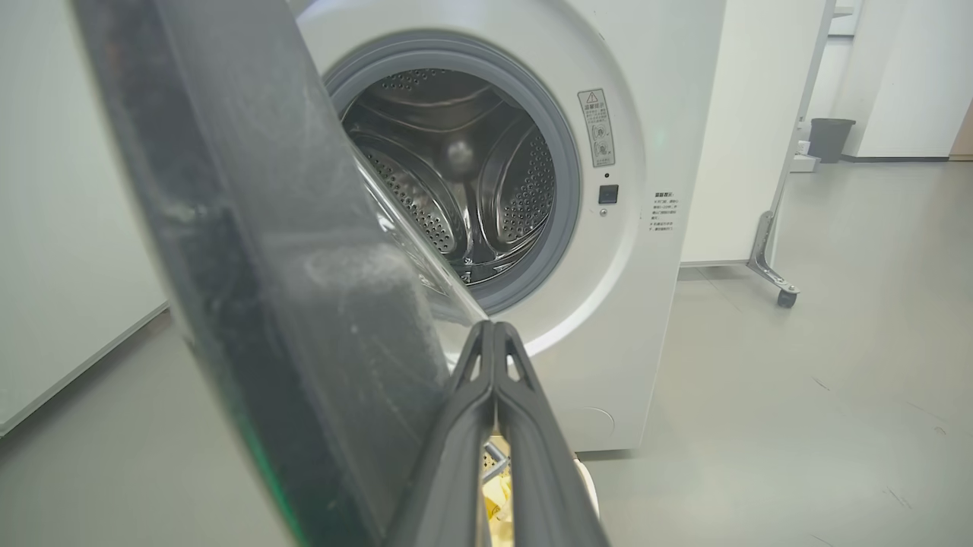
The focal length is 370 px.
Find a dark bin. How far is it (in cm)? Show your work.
Location: (829, 137)
Endpoints: (828, 162), (832, 119)
Span in the image = sqrt((832 - 828)^2 + (162 - 119)^2) = 43 px
Actual span: about 30.6 cm
Depth = focal length * actual span / span in the image = 370 * 30.6 / 43 = 263.3 cm
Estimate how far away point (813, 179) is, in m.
2.327
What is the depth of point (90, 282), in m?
0.920
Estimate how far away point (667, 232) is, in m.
0.444
